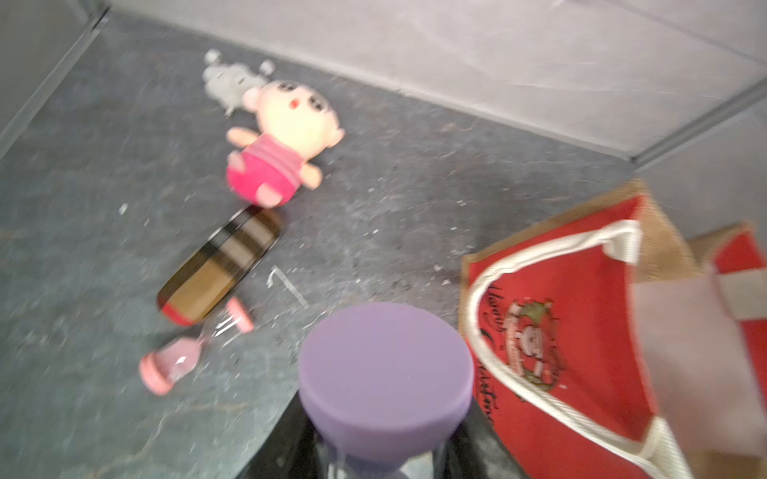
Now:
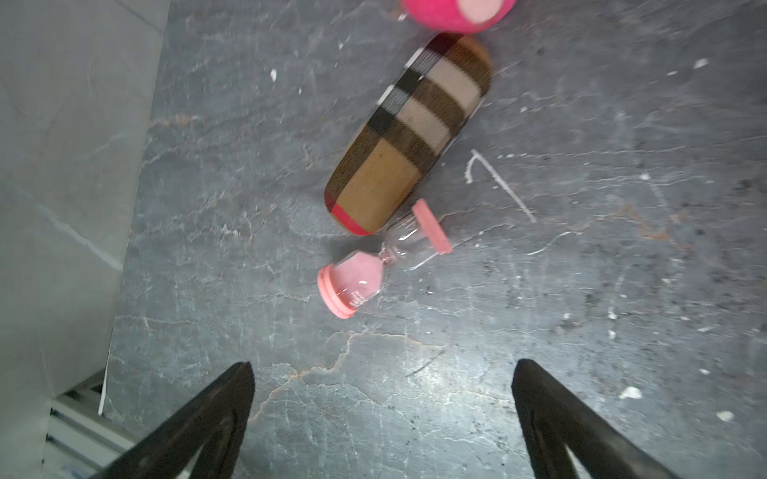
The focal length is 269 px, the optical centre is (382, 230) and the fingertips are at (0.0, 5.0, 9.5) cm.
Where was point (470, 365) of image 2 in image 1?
[264, 413]
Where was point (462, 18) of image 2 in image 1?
[260, 202]
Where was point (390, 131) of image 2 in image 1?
[214, 256]
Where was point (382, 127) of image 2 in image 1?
[209, 253]
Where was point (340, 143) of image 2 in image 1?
[177, 260]
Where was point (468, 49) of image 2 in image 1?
[267, 215]
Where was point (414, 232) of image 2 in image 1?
[227, 321]
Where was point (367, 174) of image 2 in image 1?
[194, 282]
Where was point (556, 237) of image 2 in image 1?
[319, 315]
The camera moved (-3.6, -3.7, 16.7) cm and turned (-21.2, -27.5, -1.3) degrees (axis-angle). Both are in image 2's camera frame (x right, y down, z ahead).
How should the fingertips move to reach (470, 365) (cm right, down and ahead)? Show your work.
In image 1: (264, 413)
Lens distortion: small, but non-square pixels can throw off triangulation
Estimated depth ≈ 21.2 cm
Right of the camera ≈ 7.0 cm
Down from the camera ≈ 10.0 cm
Offset = (right, down, depth) - fingertips = (7.0, 10.0, 21.2) - (0.0, 5.0, 9.5) = (7.0, 5.0, 11.7) cm
Between the fingers? no
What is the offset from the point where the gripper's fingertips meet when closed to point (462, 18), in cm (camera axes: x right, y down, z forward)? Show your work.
In image 1: (260, 202)
Lens distortion: small, but non-square pixels can throw off triangulation
Estimated depth ≈ 17.3 cm
Right of the camera ≈ 5.2 cm
Down from the camera ≈ -12.8 cm
Offset = (right, down, depth) - fingertips = (5.2, -12.8, 17.3) - (0.0, 5.0, 9.5) = (5.2, -17.8, 7.8) cm
Between the fingers? no
